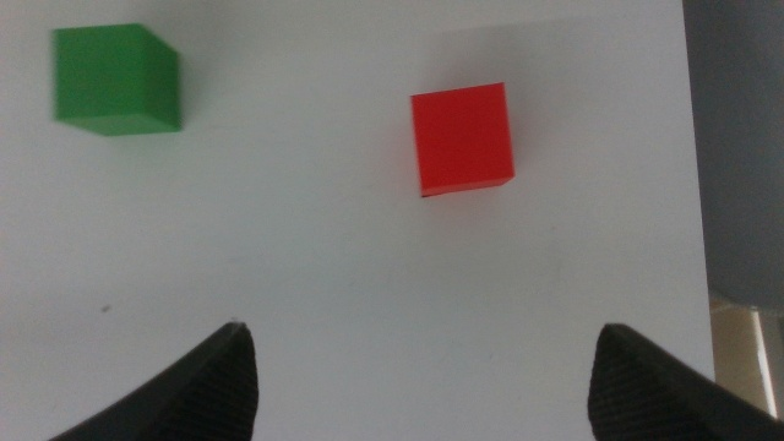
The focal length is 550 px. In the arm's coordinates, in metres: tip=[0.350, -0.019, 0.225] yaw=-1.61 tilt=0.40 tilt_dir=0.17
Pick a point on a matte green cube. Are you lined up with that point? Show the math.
Matte green cube: at (116, 79)
Where the gripper would land: (435, 286)
Gap right in the picture: about -0.168 m
Gap up in the picture: about 0.111 m
Picture right, in the arm's axes = (cos(yaw), sin(yaw)) = (cos(-1.61), sin(-1.61)) = (-0.039, -0.999)
Picture up, in the arm's axes = (-sin(yaw), cos(yaw)) = (0.999, -0.039)
Move = gap right * picture right + gap up * picture up = -0.168 * (-0.039, -0.999) + 0.111 * (0.999, -0.039) = (0.117, 0.164) m
Target = tip + move = (0.350, -0.019) + (0.117, 0.164) = (0.467, 0.145) m
Distance to move = sqrt(0.117^2 + 0.164^2) = 0.201 m
Lined up (within 0.02 m)? 0.201 >= 0.02, so no
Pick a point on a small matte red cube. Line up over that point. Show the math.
Small matte red cube: at (462, 137)
Where the gripper would land: (435, 286)
Gap right in the picture: about 0.014 m
Gap up in the picture: about 0.082 m
Picture right, in the arm's axes = (cos(yaw), sin(yaw)) = (cos(-1.61), sin(-1.61)) = (-0.039, -0.999)
Picture up, in the arm's axes = (-sin(yaw), cos(yaw)) = (0.999, -0.039)
Move = gap right * picture right + gap up * picture up = 0.014 * (-0.039, -0.999) + 0.082 * (0.999, -0.039) = (0.081, -0.017) m
Target = tip + move = (0.350, -0.019) + (0.081, -0.017) = (0.431, -0.036) m
Distance to move = sqrt(0.081^2 + (-0.017)^2) = 0.083 m
Lined up before the move (within 0.02 m)? 0.083 >= 0.02, so no
